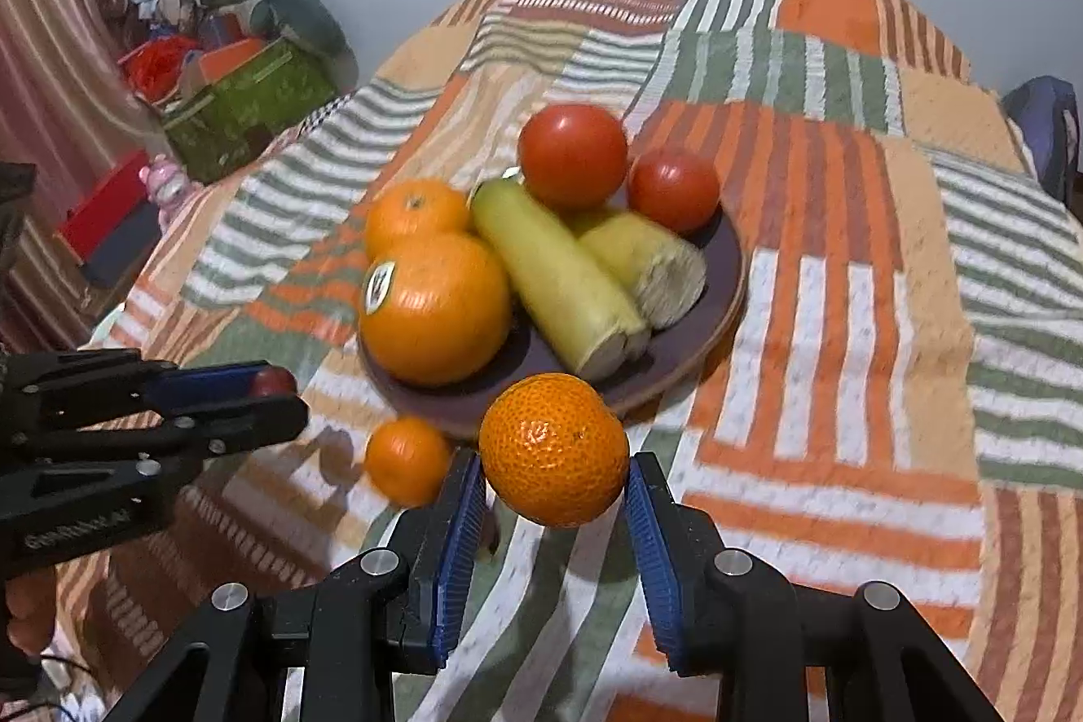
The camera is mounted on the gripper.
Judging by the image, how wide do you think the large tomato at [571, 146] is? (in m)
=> To grasp the large tomato at [571, 146], the gripper must open about 0.05m.
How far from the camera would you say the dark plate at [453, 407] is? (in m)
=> The dark plate at [453, 407] appears at a camera distance of 0.20m.
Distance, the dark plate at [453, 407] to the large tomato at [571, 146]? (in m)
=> The distance from the dark plate at [453, 407] to the large tomato at [571, 146] is 0.12m.
